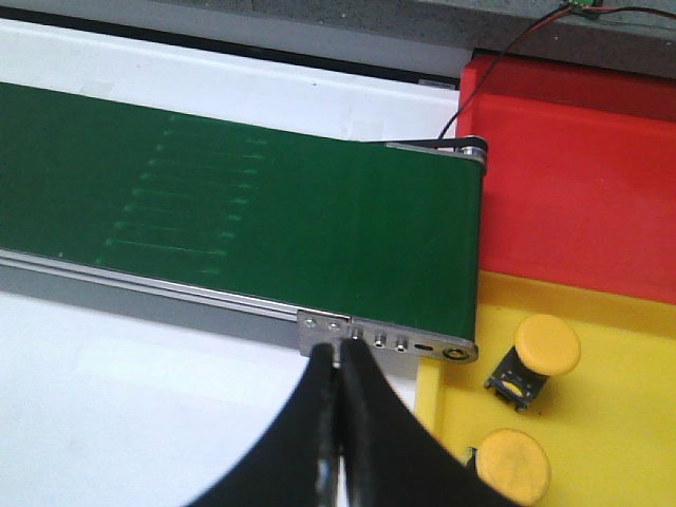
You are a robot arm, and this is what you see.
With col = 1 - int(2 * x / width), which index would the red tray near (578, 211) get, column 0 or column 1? Column 0
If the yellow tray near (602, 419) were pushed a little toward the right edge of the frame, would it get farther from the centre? Yes
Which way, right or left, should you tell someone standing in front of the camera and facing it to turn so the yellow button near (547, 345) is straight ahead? Left
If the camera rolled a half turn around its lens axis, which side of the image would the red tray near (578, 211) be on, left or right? Left
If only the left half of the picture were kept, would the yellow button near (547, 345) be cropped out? Yes
